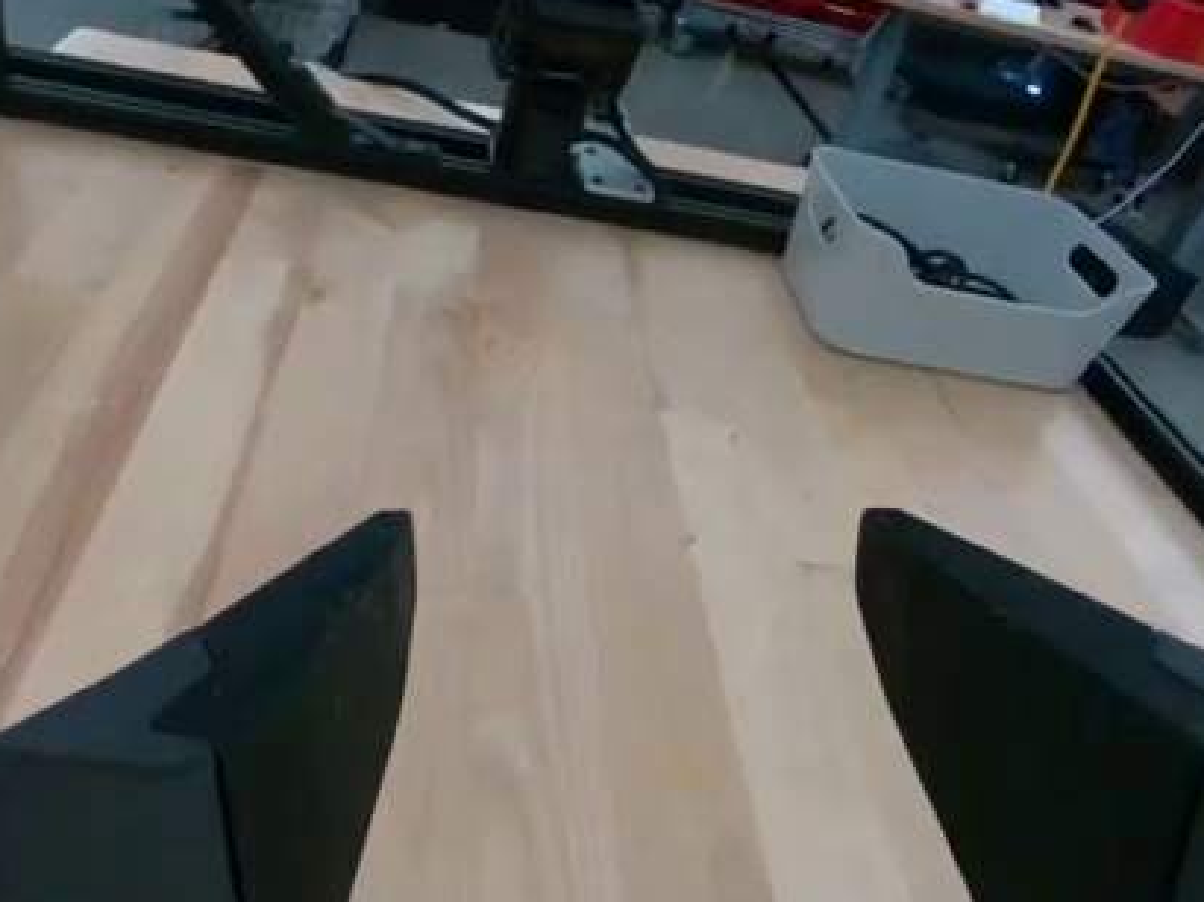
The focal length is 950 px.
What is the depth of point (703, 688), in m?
0.34
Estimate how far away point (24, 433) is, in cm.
36.9
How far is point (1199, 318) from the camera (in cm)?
284.0
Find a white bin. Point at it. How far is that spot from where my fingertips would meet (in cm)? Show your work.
Where the fingertips would meet: pixel (632, 543), depth ~ 10.9 cm
White bin: pixel (967, 318), depth ~ 54.3 cm
Forward = object depth - fingertip depth = 54.3 - 10.9 = 43.4 cm
Right of the fingertips ~ 23.5 cm
Down from the fingertips ~ -5.5 cm
Total distance = sqrt(forward**2 + right**2 + down**2) = sqrt(43.4**2 + 23.5**2 + (-5.5)**2) = 49.7 cm
